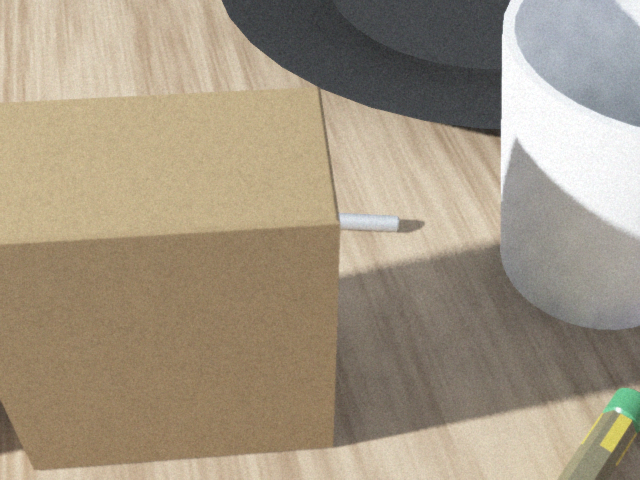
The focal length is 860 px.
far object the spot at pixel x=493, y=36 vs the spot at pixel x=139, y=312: the spot at pixel x=493, y=36
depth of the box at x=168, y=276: 18.6 centimetres
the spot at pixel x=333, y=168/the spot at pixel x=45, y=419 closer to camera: the spot at pixel x=45, y=419
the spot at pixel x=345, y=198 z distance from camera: 31.4 centimetres
